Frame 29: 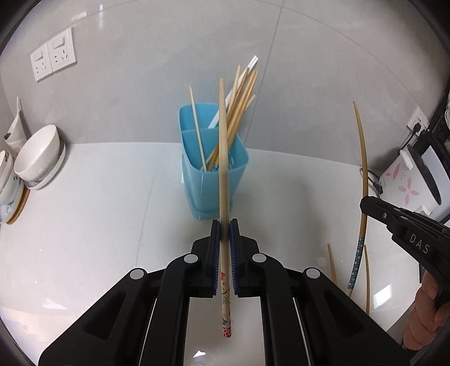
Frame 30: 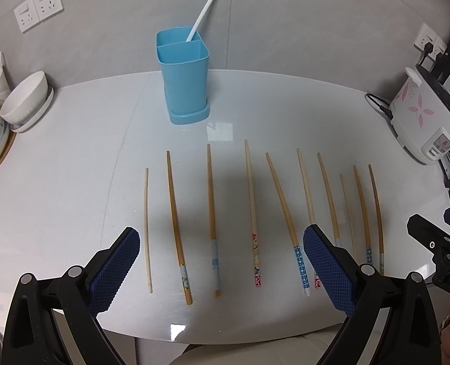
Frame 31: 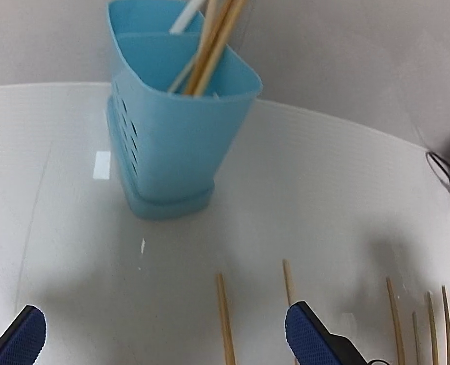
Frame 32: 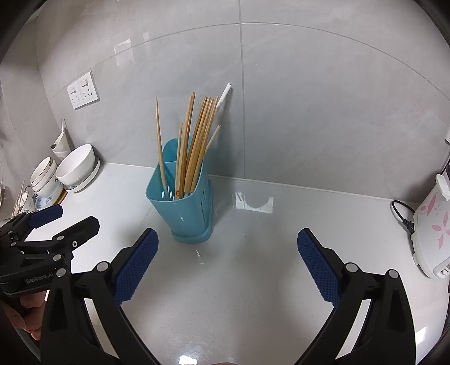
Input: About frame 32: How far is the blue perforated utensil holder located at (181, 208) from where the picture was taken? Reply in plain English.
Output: The depth is 23.1cm.
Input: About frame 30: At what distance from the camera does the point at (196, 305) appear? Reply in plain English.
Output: 23.4cm.
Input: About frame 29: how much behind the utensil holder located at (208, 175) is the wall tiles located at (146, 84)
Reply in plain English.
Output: by 6.8cm
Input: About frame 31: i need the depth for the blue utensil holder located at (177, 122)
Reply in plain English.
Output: That's 16.8cm.
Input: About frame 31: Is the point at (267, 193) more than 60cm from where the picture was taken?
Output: no
